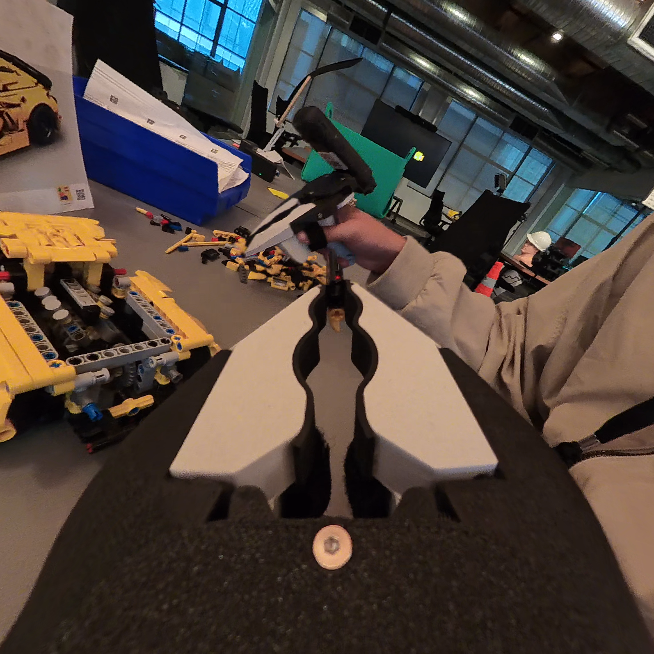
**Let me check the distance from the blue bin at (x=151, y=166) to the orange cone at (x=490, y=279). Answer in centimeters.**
207.5 cm

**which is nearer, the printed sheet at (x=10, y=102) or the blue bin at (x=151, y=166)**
the printed sheet

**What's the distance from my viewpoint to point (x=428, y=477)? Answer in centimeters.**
6.4 cm

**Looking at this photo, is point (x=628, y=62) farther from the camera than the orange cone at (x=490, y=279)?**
yes

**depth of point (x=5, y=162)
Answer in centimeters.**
31.4 cm

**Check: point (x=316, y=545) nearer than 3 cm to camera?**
no

